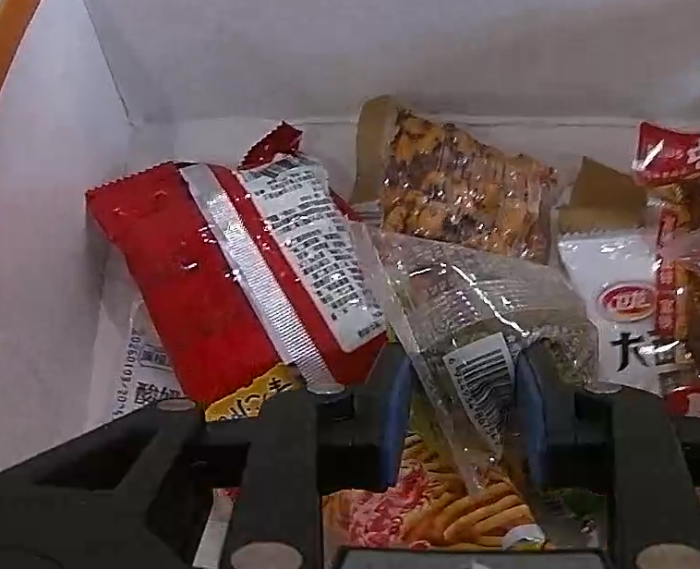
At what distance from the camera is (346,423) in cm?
10.6

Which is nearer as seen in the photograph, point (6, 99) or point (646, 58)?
point (6, 99)

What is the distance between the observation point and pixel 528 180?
0.241 metres

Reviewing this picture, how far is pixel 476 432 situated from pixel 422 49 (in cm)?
15.0

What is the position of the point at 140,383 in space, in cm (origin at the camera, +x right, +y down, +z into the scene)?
(-6.8, 3.3, 21.4)

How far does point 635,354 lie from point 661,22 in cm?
12.4

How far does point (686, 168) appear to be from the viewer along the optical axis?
0.704 ft

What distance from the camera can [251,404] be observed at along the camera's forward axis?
0.190 meters

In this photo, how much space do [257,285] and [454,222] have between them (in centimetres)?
7.2

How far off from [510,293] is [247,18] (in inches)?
5.60

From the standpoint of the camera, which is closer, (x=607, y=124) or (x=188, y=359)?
(x=188, y=359)

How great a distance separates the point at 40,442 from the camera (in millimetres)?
190

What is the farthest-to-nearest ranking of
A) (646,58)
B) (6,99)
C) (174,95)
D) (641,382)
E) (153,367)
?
1. (174,95)
2. (646,58)
3. (153,367)
4. (641,382)
5. (6,99)

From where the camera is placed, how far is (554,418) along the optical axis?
10.3 cm

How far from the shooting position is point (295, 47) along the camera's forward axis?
0.240m

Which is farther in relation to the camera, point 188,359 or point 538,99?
point 538,99

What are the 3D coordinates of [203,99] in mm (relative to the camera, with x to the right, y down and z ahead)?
(-60, -72, 266)

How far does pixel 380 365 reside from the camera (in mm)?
129

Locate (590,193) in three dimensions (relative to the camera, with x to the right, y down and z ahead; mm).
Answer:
(87, -32, 239)

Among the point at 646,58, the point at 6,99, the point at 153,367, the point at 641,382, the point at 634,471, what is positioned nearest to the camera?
the point at 634,471

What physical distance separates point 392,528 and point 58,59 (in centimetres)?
17.3

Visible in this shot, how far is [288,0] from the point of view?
22.0cm
